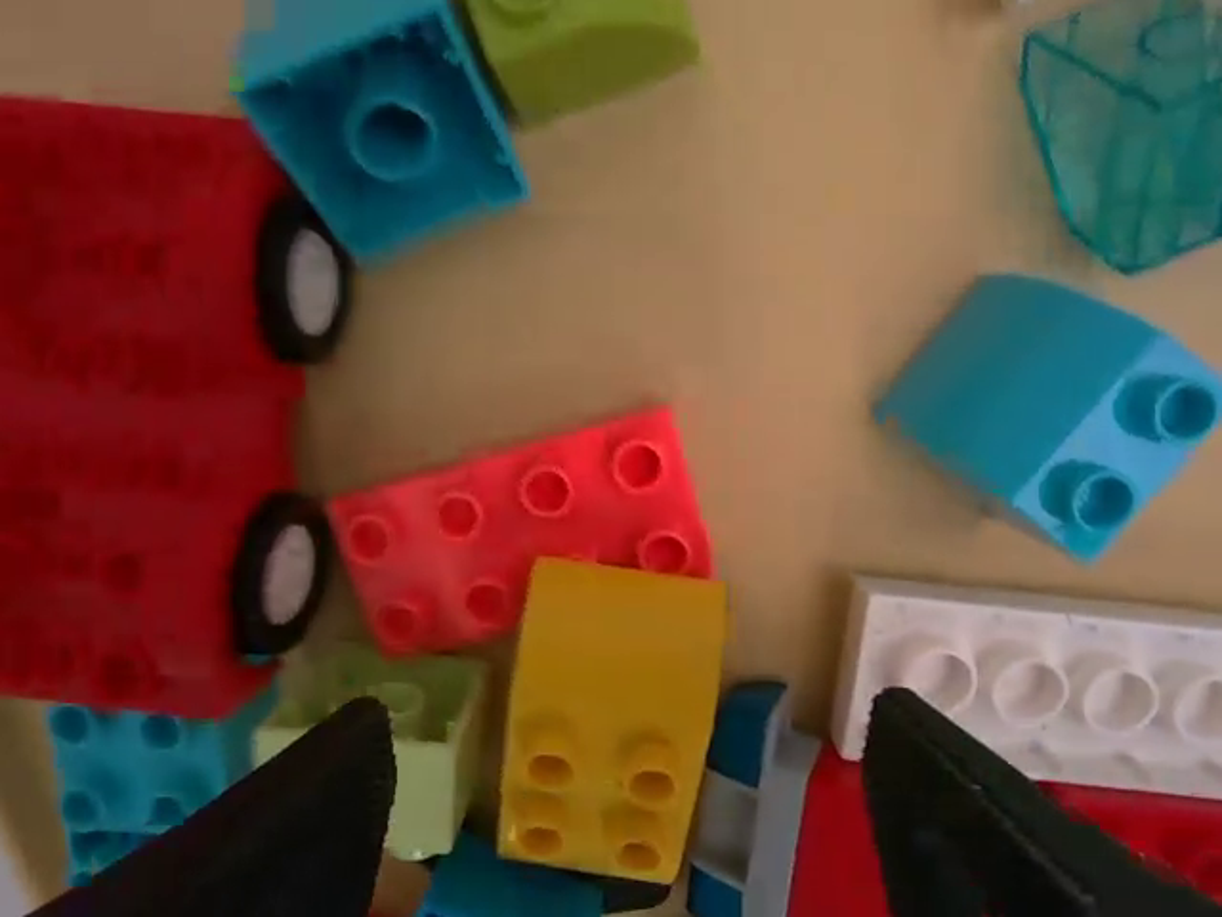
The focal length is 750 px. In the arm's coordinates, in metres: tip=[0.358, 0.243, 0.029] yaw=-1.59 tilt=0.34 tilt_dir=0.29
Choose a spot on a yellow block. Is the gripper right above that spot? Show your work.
Yellow block: at (615, 690)
Spot straight below the gripper: (644, 672)
Error right in the picture ≈ -0.005 m
Error up in the picture ≈ -0.003 m
Picture right, in the arm's axes = (cos(yaw), sin(yaw)) = (cos(-1.59), sin(-1.59)) = (-0.019, -1.000)
Picture up, in the arm's axes = (-sin(yaw), cos(yaw)) = (1.000, -0.019)
Move = error right × picture right + error up × picture up = -0.005 × (-0.019, -1.000) + (-0.003) × (1.000, -0.019) = (-0.003, 0.005) m
Target = tip + move = (0.358, 0.243) + (-0.003, 0.005) = (0.355, 0.248) m
Distance to move = √((-0.003)² + 0.005²) = 0.006 m
Lined up (within 0.02 m)? 0.006 < 0.02, so yes
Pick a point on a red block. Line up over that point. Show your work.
Red block: at (526, 518)
Spot straight below the gripper: (644, 672)
Error right in the picture ≈ -0.022 m
Error up in the picture ≈ 0.021 m
Picture right, in the arm's axes = (cos(yaw), sin(yaw)) = (cos(-1.59), sin(-1.59)) = (-0.019, -1.000)
Picture up, in the arm's axes = (-sin(yaw), cos(yaw)) = (1.000, -0.019)
Move = error right × picture right + error up × picture up = -0.022 × (-0.019, -1.000) + 0.021 × (1.000, -0.019) = (0.021, 0.022) m
Target = tip + move = (0.358, 0.243) + (0.021, 0.022) = (0.379, 0.265) m
Distance to move = √(0.021² + 0.022²) = 0.030 m
Lined up to begin with (within 0.02 m)? 0.030 ≥ 0.02, so no
